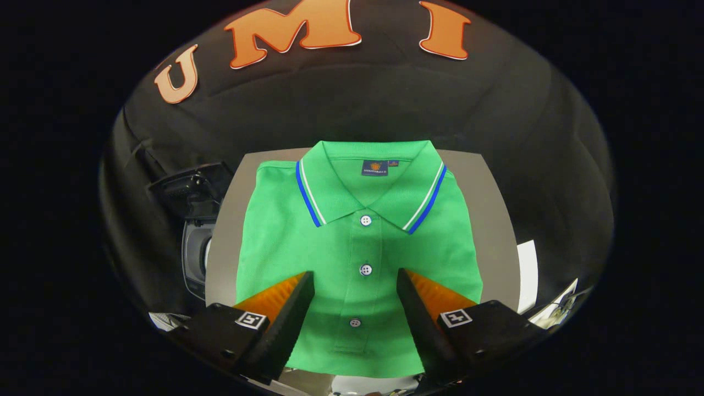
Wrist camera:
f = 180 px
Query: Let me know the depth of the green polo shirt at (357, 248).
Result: roughly 14.2 cm
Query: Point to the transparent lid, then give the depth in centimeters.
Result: not visible
